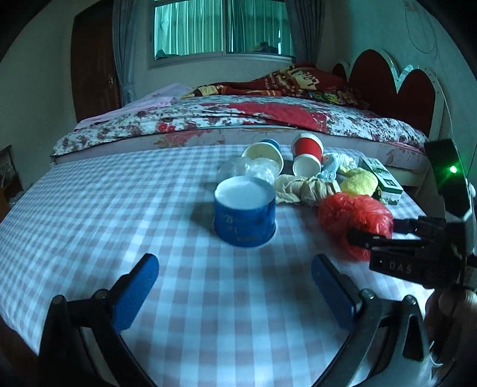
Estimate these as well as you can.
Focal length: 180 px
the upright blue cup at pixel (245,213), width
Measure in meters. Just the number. 0.066
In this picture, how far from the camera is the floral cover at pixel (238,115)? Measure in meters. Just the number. 0.491
